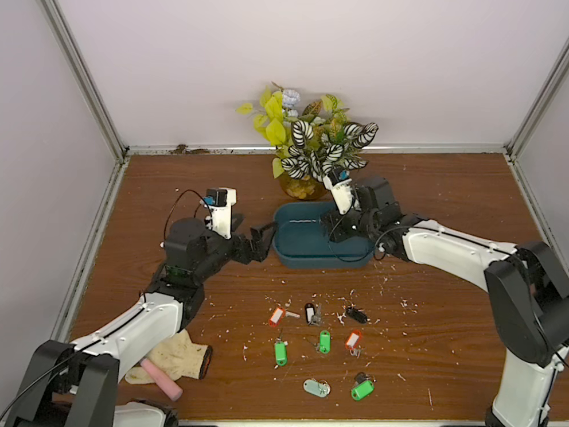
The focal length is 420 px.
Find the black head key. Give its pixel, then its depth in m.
(354, 314), 0.913 m
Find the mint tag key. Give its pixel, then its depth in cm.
(312, 386), 82.0 cm
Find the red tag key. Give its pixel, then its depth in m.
(353, 342), 0.873 m
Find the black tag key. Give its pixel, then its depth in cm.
(311, 317), 90.9 cm
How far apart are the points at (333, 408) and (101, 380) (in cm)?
51.0
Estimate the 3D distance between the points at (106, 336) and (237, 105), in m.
0.65
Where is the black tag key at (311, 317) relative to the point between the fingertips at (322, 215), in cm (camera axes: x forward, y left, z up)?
-4.0, 2.5, -22.1
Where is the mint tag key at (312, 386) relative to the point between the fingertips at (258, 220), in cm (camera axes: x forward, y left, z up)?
-3.7, -10.9, -32.5
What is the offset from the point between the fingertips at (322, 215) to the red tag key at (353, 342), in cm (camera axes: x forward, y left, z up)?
-7.7, -6.0, -26.2
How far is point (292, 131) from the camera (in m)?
0.88
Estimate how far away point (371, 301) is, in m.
0.94
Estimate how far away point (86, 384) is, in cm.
43.5
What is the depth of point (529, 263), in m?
0.55
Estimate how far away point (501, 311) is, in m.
0.52
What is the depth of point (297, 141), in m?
0.90
